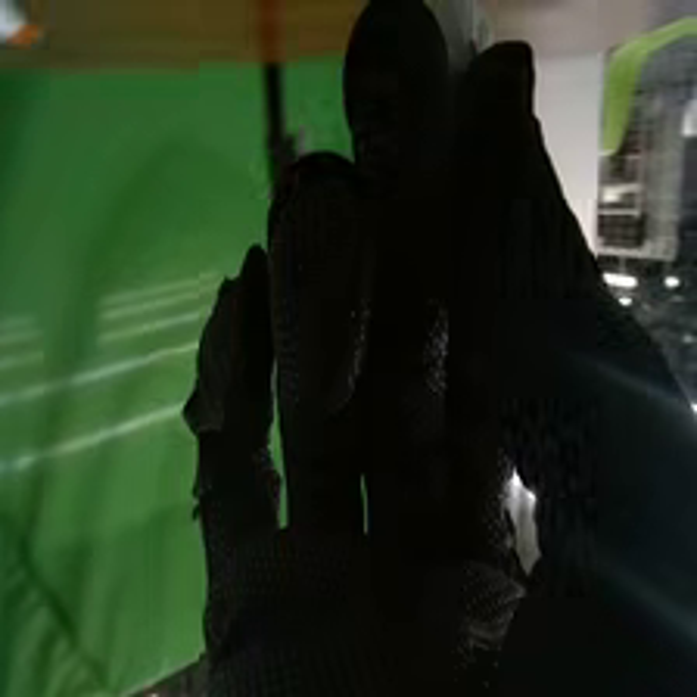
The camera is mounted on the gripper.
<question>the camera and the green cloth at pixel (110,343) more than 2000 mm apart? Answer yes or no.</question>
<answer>No.</answer>
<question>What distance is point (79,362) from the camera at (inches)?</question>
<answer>Approximately 40.1 in.</answer>
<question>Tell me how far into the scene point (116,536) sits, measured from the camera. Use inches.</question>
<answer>Approximately 43.8 in.</answer>
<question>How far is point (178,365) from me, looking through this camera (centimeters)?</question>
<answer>Approximately 115.1 cm.</answer>
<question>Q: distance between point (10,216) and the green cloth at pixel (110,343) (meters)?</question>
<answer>Approximately 0.285 m.</answer>
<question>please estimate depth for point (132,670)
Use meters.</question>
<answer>Approximately 1.181 m.</answer>
